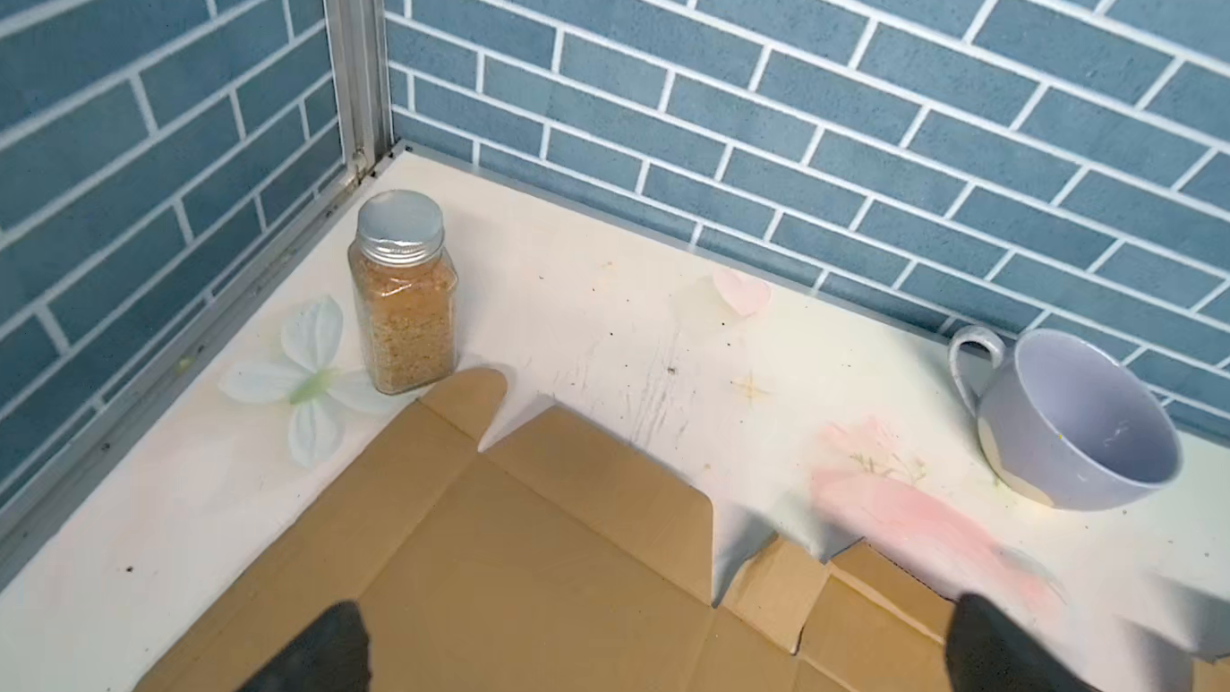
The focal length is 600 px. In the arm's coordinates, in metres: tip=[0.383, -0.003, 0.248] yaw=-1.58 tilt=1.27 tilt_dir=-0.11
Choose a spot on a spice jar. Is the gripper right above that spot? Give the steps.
Spice jar: pixel (397, 257)
Going straight down, the gripper lands: below the picture
Gap right in the picture: about -0.090 m
Gap up in the picture: about 0.199 m
Picture right, in the arm's axes = (cos(yaw), sin(yaw)) = (cos(-1.58), sin(-1.58)) = (-0.009, -1.000)
Picture up, in the arm's axes = (-sin(yaw), cos(yaw)) = (1.000, -0.009)
Move = gap right * picture right + gap up * picture up = -0.090 * (-0.009, -1.000) + 0.199 * (1.000, -0.009) = (0.200, 0.088) m
New position = tip + move = (0.383, -0.003) + (0.200, 0.088) = (0.583, 0.085) m
Distance to move = sqrt(0.200^2 + 0.088^2) = 0.219 m
Lined up (within 0.02 m)? 0.219 >= 0.02, so no
